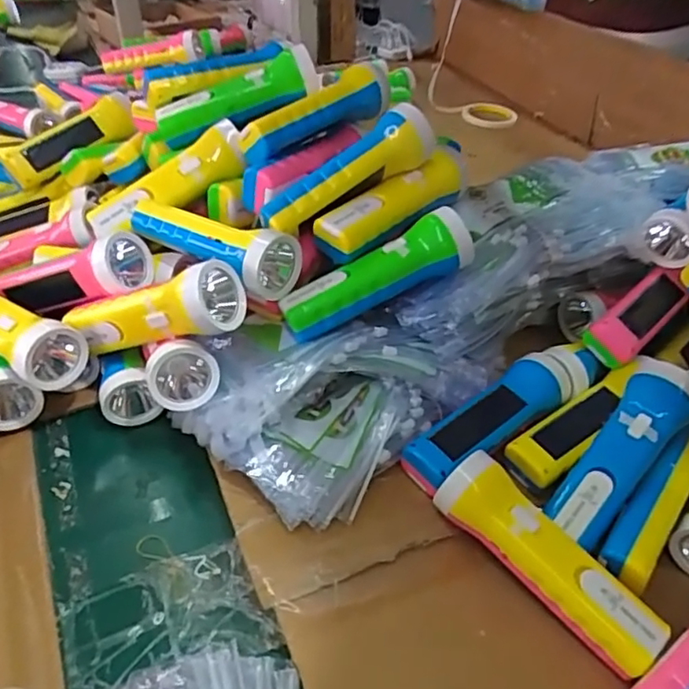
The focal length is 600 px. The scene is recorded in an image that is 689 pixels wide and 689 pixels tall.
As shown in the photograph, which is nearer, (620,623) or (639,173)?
(620,623)

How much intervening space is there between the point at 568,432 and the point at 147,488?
343 mm

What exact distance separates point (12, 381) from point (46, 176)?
288 mm

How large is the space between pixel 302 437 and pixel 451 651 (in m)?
0.177

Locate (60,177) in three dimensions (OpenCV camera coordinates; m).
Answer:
(-0.315, -0.185, 0.666)

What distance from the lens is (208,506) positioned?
1.547 feet

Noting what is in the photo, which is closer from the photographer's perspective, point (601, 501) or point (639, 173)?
point (601, 501)

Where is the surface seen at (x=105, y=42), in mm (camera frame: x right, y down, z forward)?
(-524, -662, 1315)

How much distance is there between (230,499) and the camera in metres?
0.450

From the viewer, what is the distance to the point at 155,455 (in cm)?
51.6

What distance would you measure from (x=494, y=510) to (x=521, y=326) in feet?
0.785

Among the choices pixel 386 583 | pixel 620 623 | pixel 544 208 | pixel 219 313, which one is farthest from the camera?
pixel 544 208

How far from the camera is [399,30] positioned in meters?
1.248

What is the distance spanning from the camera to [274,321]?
0.524 metres

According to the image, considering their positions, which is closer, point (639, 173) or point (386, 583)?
point (386, 583)

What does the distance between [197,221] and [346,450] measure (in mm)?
225

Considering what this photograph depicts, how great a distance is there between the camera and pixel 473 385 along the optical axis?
20.61 inches

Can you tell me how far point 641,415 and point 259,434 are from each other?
0.284m

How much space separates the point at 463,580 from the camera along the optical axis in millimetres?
418

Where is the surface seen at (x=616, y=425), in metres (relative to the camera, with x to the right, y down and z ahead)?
(0.204, 0.061, 0.452)

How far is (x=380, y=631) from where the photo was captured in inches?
15.46

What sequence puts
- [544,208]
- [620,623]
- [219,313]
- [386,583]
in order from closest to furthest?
[620,623]
[386,583]
[219,313]
[544,208]

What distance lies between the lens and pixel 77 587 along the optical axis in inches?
16.62
